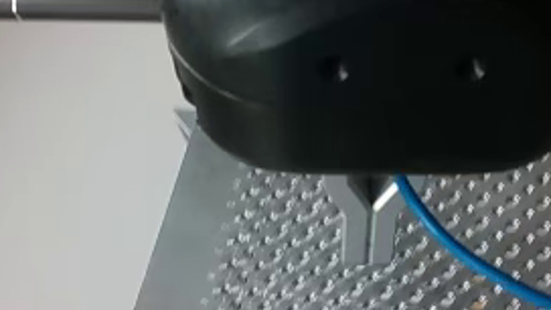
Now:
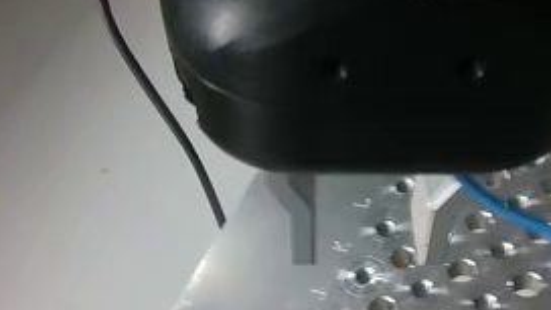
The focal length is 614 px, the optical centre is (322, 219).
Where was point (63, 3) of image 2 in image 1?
out of view
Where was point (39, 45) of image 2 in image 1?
out of view
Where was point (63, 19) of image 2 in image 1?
out of view
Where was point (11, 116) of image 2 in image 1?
out of view
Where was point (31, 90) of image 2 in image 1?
out of view
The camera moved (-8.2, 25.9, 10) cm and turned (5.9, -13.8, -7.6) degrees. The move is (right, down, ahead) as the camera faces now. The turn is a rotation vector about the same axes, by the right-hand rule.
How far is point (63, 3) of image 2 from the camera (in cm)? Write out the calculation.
Same point in image 1: out of view, so can't triangulate
Estimated depth ≈ 165.2 cm
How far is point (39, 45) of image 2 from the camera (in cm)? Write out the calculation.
Same point in image 1: out of view, so can't triangulate
Estimated depth ≈ 154.4 cm
